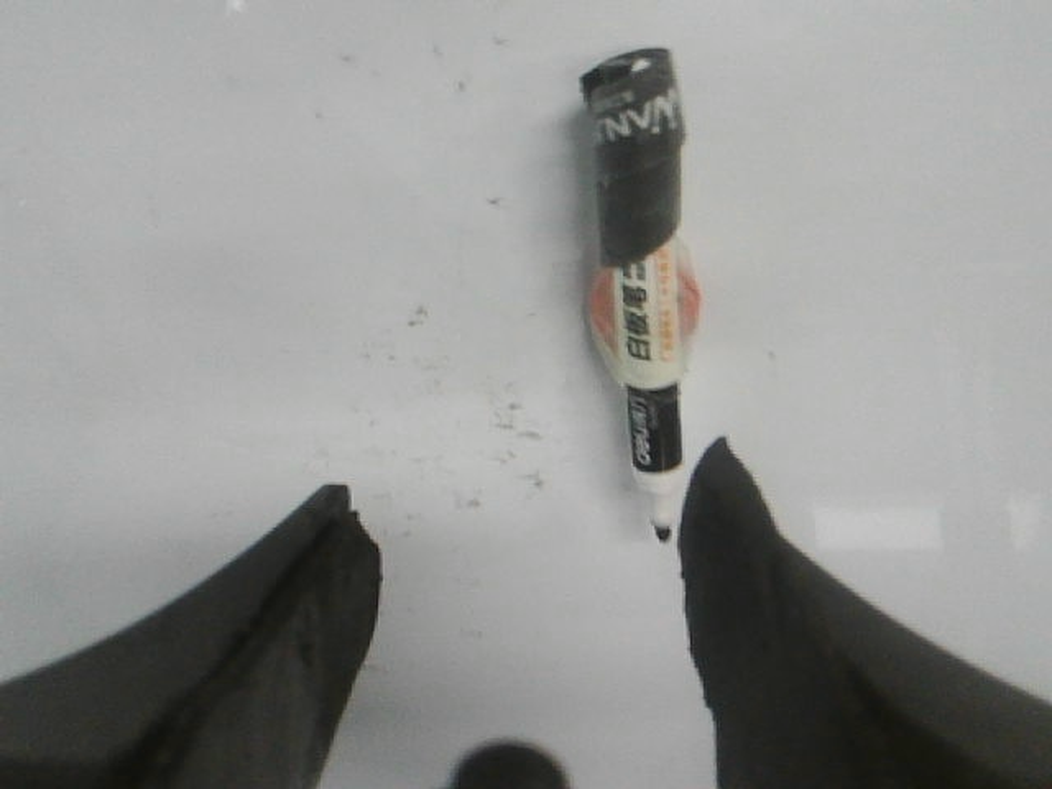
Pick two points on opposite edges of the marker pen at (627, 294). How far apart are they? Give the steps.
Physical size ≈ 2.9 cm
Edges: (588, 296), (698, 293)
Size in pixels = √((698 - 588)² + (296 - 293)²) = 110 px
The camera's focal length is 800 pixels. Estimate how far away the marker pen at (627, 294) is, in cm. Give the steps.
Distance = focal length × physical size / size in pixels = 800 × 2.9 / 110 = 21.1 cm
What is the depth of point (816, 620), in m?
0.08
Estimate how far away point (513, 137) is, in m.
0.21
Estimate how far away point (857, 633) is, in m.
0.08
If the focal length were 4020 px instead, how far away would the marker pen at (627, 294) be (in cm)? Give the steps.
Distance = focal length × physical size / size in pixels = 4020 × 2.9 / 110 = 106.0 cm
